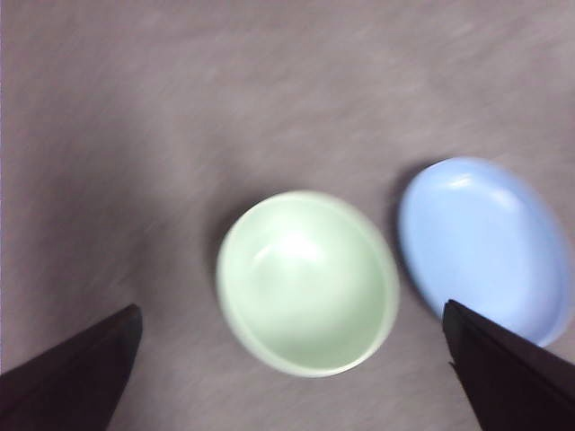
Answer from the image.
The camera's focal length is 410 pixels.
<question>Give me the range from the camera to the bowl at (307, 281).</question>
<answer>About 35.8 cm</answer>
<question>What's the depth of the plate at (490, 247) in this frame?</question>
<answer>About 43.0 cm</answer>
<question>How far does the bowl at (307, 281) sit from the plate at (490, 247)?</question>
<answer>About 20.8 cm</answer>
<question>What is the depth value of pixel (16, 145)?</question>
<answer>About 32.1 cm</answer>
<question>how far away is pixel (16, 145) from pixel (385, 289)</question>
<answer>About 31.3 cm</answer>
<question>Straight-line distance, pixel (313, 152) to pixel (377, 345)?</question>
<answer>About 19.9 cm</answer>
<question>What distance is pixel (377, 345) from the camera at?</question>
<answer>About 29.9 cm</answer>
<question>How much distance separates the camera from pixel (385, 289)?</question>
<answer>About 33.1 cm</answer>
